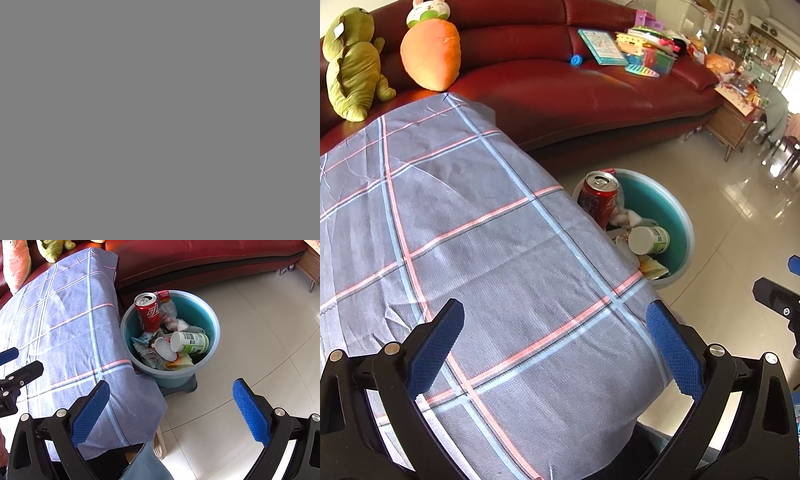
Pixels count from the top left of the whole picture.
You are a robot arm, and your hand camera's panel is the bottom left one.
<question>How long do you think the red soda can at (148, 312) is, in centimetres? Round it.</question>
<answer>Roughly 10 centimetres</answer>
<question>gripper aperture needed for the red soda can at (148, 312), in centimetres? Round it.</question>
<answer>Roughly 5 centimetres</answer>
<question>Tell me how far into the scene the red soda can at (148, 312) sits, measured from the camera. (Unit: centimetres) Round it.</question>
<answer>Roughly 35 centimetres</answer>
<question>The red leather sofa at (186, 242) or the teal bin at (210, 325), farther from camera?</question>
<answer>The red leather sofa</answer>
